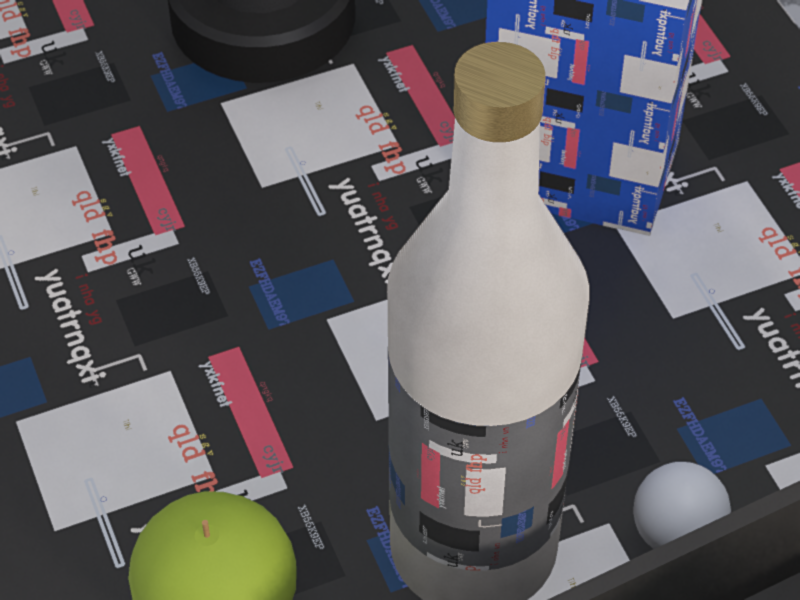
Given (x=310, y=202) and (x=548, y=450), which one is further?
(x=310, y=202)

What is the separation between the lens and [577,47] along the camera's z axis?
0.897 metres

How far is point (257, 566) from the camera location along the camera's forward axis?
802mm

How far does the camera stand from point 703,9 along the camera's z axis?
108.6cm

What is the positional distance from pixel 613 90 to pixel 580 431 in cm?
16.1

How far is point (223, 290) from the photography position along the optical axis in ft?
3.166

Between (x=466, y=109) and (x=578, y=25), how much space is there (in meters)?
0.264

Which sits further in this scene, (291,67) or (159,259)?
(291,67)

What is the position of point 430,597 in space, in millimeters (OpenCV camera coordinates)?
(13, 131, 853)

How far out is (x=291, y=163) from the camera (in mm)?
1016

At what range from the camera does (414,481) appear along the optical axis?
788 mm

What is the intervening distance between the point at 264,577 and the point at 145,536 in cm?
5.5

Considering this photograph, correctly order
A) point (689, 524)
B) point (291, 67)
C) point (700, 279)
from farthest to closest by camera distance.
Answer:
point (291, 67), point (700, 279), point (689, 524)

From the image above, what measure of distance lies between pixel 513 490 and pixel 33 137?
384 millimetres

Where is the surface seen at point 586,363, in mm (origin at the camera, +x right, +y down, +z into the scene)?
(90, 31, 937)

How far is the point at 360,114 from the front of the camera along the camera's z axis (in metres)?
1.037

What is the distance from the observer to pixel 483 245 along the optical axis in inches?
26.85

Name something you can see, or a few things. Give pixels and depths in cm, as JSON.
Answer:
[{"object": "bottle", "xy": [484, 353], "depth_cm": 70.3}]
